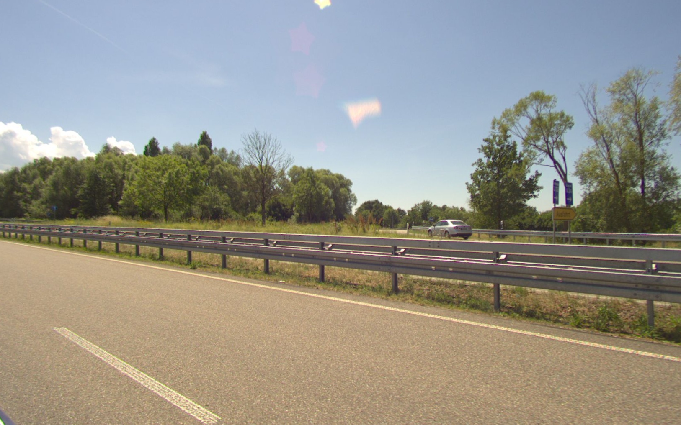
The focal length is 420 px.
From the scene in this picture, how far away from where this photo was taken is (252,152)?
40.4 meters

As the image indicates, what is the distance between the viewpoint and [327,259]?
8839 millimetres

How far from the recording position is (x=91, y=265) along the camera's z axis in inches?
472

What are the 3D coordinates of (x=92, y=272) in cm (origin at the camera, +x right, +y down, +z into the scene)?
(-629, 147, 1045)

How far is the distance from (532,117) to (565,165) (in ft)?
16.5

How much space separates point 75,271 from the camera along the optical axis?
35.7 feet

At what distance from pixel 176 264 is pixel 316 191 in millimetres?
51012

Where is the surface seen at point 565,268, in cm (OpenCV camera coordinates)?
(310, 75, 585)

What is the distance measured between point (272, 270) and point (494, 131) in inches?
920

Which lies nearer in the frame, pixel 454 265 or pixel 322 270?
pixel 454 265

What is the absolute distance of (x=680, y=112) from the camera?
20.1 m

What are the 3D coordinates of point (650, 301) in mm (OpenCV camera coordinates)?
(3964, 1107, 5457)

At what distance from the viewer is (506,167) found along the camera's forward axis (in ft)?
108

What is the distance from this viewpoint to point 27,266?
11.9 meters

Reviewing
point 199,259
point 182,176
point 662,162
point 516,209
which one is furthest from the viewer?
point 182,176

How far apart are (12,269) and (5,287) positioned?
3306mm

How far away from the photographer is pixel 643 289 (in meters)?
5.28

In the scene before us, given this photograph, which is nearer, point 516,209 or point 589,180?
point 589,180

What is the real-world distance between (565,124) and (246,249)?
2825cm

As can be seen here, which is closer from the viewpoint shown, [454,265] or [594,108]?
[454,265]

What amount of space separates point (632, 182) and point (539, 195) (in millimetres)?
8859

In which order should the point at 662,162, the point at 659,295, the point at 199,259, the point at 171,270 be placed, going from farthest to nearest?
1. the point at 662,162
2. the point at 199,259
3. the point at 171,270
4. the point at 659,295

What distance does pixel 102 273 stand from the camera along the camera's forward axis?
34.1 ft
